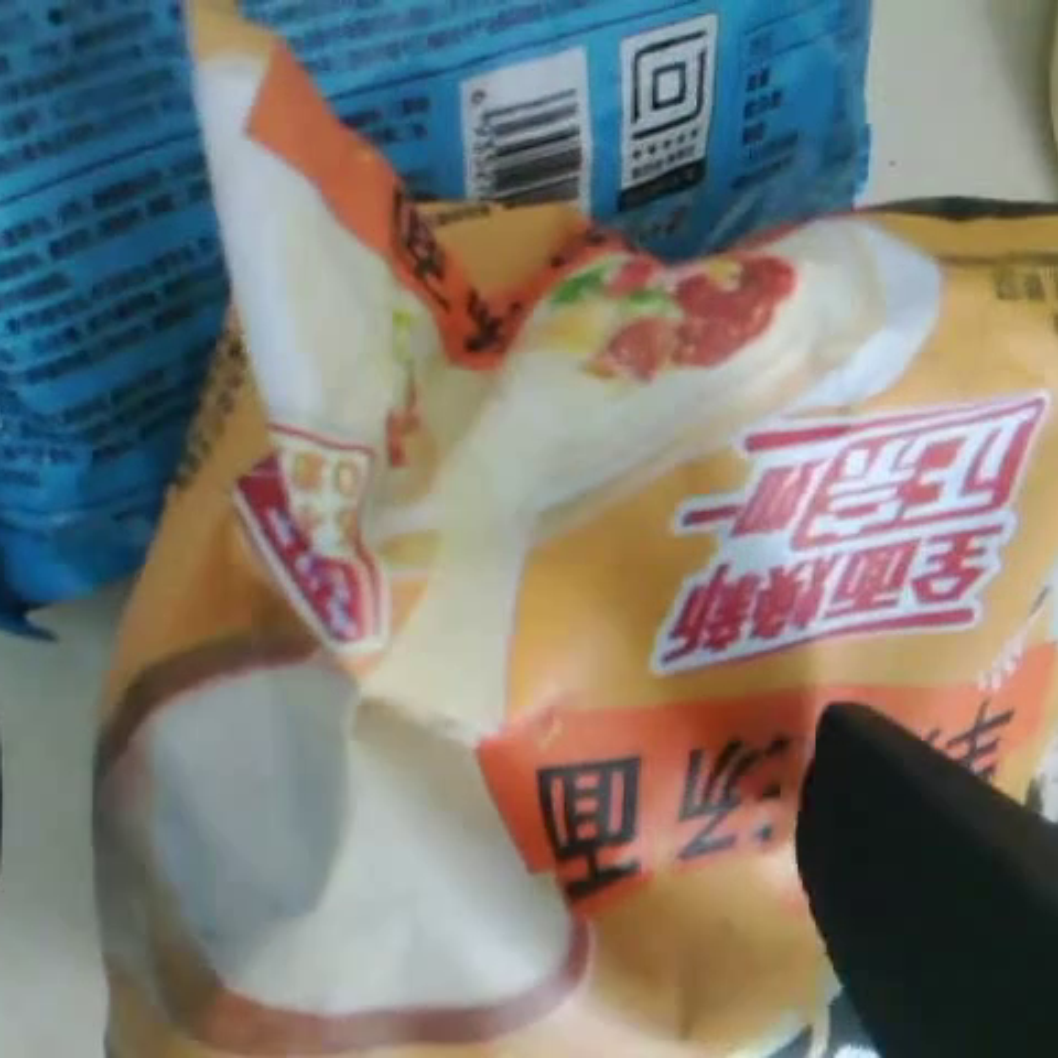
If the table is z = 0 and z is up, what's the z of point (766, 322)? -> 7.3 cm.
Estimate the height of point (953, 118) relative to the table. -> 0.0 cm.
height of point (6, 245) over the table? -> 4.3 cm.
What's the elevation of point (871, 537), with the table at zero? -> 6.5 cm.
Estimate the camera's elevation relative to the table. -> 15.5 cm.
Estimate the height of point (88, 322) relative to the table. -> 3.9 cm.
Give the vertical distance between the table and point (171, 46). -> 4.8 cm.
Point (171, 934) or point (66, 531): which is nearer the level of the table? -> Point (66, 531).
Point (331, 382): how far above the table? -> 7.1 cm.
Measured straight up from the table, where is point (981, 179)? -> 0.0 cm.
